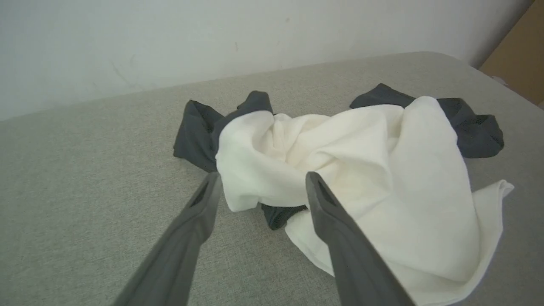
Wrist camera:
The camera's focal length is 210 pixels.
**From this vantage point, how far off is the spot at pixel (328,282) in m? Leave out the unit.**
0.173

**Measure how far the spot at pixel (133,210) and the spot at pixel (354,199) are from each other. Use m. Leave out the unit.**
0.202

**How far off is the spot at pixel (130,191) from whoever took this picture in m? Leave out the unit.**
0.212

**How far away does the spot at pixel (354,199) sit from the point where this was shot in m? Leave out the unit.**
0.165

**camera to the spot at pixel (133,210) distance pls
Use m. Leave out the unit.**
0.199

**Tell me the distance from the camera to the spot at pixel (425,165). Use m. Leave out the unit.**
0.191

